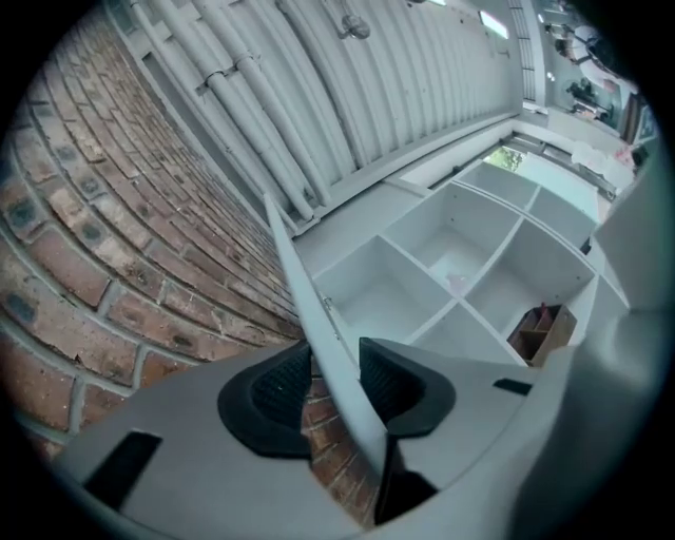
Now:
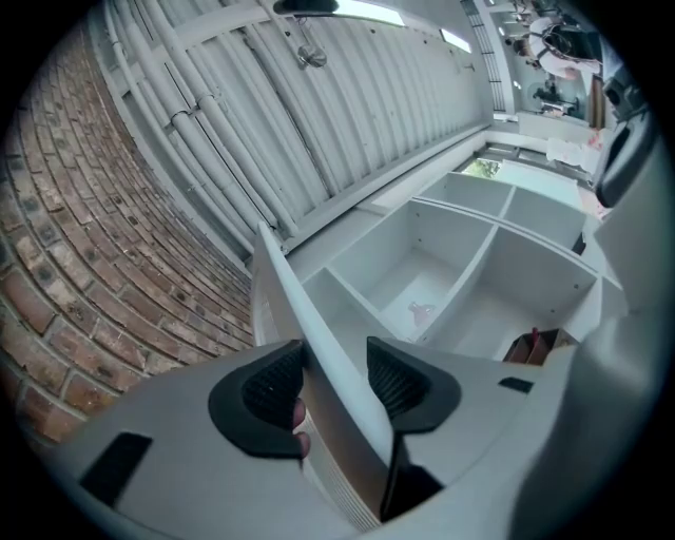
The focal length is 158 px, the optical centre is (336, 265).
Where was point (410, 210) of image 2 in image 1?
[449, 191]
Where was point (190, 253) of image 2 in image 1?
[233, 216]
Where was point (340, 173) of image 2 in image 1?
[369, 146]
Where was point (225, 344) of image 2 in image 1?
[278, 304]
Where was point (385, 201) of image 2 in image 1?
[413, 178]
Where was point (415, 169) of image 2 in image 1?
[442, 149]
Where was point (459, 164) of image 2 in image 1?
[484, 149]
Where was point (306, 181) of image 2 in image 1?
[335, 152]
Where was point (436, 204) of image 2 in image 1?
[473, 189]
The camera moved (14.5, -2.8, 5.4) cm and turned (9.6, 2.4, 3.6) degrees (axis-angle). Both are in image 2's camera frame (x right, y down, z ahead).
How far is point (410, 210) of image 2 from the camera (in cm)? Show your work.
Match in image 1: (449, 191)
Lens distortion: too large to triangulate
Estimated depth ≈ 55.5 cm
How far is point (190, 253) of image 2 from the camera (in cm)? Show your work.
Match in image 1: (233, 216)
Lens distortion: too large to triangulate
Estimated depth ≈ 51.4 cm
